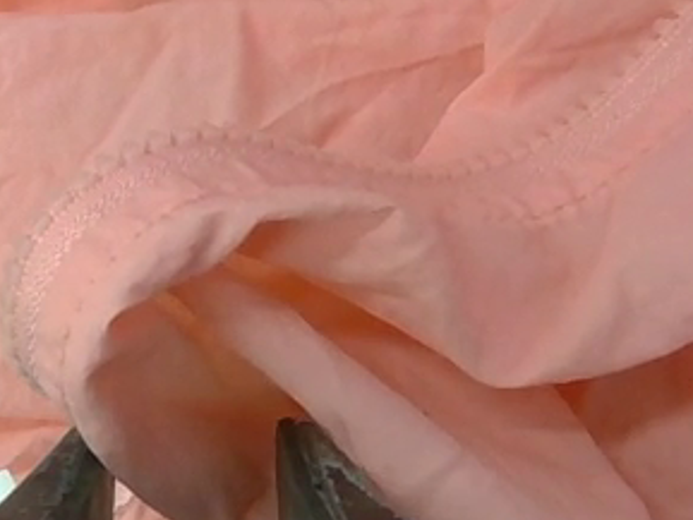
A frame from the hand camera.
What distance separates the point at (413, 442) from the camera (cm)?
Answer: 12.8 cm.
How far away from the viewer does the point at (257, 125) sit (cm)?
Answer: 17.6 cm.
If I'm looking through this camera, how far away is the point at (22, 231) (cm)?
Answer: 17.8 cm.
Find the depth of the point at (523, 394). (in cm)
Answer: 14.6 cm.
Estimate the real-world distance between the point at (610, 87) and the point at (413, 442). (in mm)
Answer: 58 mm.
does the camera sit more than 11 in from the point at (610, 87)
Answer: Nope.
